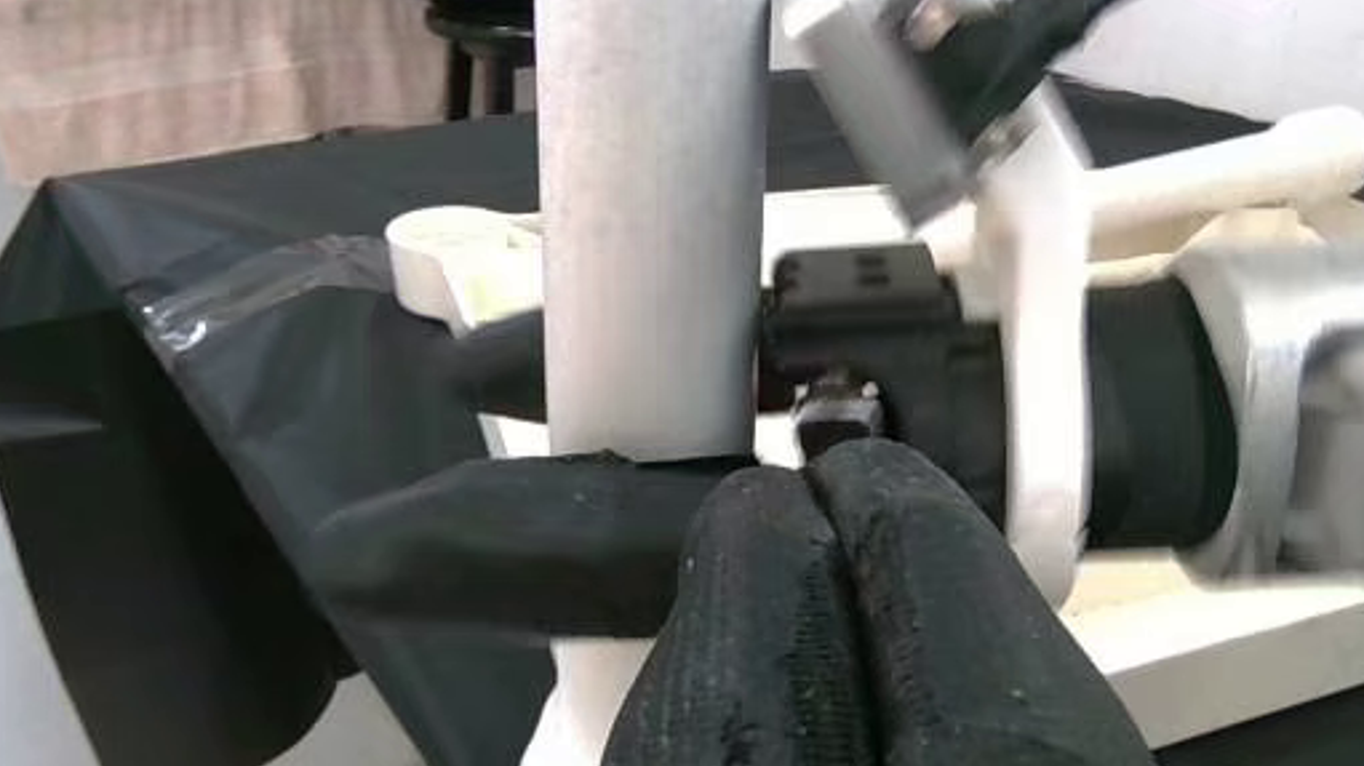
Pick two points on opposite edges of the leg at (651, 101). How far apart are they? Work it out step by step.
Physical size: about 3.5 cm
Edge pixels: (540, 101), (764, 101)
Size in the image = 764 - 540 = 224 px
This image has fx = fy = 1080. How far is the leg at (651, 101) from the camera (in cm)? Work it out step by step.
Distance from the camera = focal length * physical size / size in the image = 1080 * 3.5 / 224 = 16.9 cm
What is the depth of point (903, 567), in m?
0.072
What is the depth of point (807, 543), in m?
0.076
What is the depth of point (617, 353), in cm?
17.5
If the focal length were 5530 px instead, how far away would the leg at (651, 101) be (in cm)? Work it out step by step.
Distance from the camera = focal length * physical size / size in the image = 5530 * 3.5 / 224 = 86.4 cm
